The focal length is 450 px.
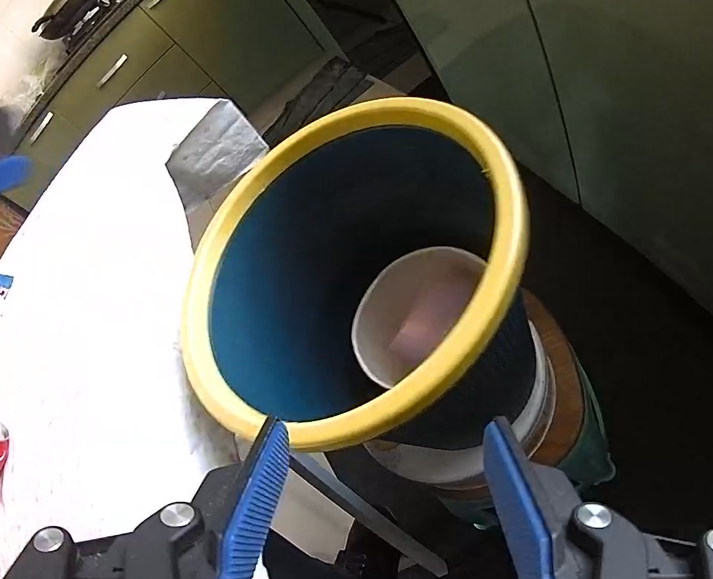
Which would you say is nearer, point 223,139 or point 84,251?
point 84,251

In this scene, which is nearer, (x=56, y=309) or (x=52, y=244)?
(x=56, y=309)

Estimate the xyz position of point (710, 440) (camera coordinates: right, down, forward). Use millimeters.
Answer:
(589, 245, 553)

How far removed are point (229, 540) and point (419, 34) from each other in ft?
3.180

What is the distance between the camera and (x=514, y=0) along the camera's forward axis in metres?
0.479

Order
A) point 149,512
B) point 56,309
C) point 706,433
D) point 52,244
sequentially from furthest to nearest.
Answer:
1. point 706,433
2. point 52,244
3. point 56,309
4. point 149,512

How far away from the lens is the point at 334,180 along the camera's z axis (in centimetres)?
34.7

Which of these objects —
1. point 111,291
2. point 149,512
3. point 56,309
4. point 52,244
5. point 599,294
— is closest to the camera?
point 149,512

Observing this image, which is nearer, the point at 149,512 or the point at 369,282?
the point at 149,512

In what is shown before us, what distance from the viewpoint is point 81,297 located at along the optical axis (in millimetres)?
316

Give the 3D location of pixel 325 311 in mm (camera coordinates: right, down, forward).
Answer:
(-27, 19, 397)

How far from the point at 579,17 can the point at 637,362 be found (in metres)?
0.578

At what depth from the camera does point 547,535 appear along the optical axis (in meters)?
0.067

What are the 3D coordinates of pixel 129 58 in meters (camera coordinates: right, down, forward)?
(-0.813, -0.826, 1.308)

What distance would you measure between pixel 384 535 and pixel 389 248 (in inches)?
18.98

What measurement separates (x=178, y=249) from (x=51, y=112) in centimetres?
144.0

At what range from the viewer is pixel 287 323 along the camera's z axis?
0.368 metres

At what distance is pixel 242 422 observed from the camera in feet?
0.747

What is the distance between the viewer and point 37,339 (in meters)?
0.345

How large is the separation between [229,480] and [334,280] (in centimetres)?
31.4

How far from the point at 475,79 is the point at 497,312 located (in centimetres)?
76.5

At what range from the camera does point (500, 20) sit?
21.59 inches

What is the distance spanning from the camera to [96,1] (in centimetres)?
127.0
